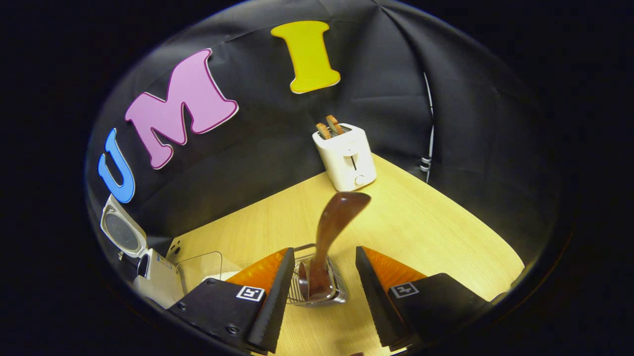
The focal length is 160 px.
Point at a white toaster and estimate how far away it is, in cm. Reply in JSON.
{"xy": [346, 155], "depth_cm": 34.0}
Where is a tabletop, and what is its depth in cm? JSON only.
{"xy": [446, 237], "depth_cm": 19.9}
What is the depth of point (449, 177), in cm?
43.0
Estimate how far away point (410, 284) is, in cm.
6.3
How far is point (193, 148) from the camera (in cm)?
34.8
